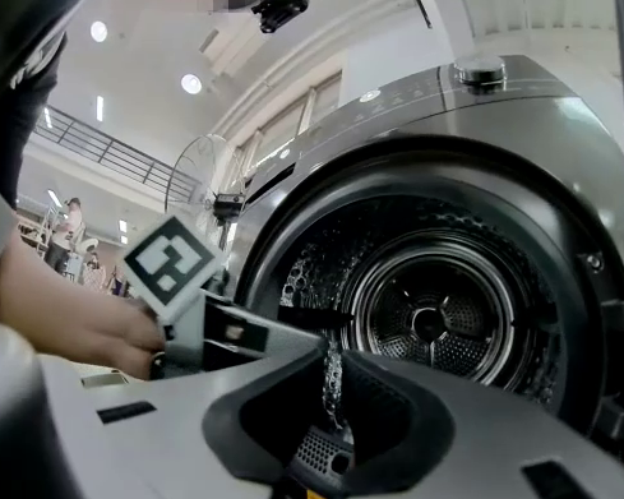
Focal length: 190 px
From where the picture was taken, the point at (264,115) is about 3666 millimetres away.
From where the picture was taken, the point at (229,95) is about 3528 millimetres away.
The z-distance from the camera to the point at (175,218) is 134 millimetres.
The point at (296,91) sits 3187 millimetres from the camera.
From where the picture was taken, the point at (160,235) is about 126 millimetres away.
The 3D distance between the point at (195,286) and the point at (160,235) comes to 48 millimetres.
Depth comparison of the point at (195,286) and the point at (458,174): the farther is the point at (458,174).
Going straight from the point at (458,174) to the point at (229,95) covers 5182 millimetres.
